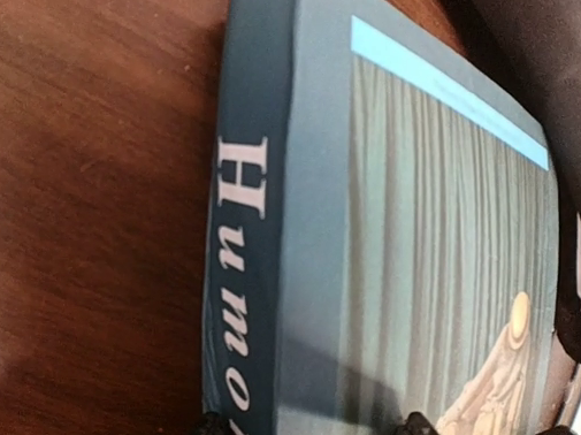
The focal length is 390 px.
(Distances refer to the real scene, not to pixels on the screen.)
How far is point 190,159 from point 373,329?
0.06 meters

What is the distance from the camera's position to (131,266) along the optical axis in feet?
0.30

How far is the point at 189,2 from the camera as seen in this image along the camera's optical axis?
0.332 ft

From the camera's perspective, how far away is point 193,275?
100 millimetres

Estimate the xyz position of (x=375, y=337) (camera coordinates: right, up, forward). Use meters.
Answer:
(0.020, -0.028, 0.087)

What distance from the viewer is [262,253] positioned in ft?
0.25

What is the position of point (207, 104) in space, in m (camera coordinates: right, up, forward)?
(-0.023, 0.032, 0.105)

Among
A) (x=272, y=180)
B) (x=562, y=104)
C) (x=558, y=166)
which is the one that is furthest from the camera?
(x=558, y=166)

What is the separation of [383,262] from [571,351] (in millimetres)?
298

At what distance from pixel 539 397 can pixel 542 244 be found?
0.08 m

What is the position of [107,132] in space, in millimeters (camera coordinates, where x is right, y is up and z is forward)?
(-46, 21, 89)

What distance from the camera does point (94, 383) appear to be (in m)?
0.08

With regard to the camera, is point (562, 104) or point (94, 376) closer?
point (94, 376)

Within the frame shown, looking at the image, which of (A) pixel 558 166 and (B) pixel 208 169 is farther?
(A) pixel 558 166

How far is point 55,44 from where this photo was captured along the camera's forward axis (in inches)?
3.15

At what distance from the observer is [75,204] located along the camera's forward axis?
83 millimetres

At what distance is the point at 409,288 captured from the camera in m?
0.10

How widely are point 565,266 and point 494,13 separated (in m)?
0.18

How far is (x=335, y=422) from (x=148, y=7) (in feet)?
0.39

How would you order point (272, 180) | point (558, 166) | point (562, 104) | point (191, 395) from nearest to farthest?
point (272, 180) → point (191, 395) → point (562, 104) → point (558, 166)

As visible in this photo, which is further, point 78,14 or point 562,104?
point 562,104

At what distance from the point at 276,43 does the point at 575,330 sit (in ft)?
1.06

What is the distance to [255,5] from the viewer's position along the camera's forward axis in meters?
0.08
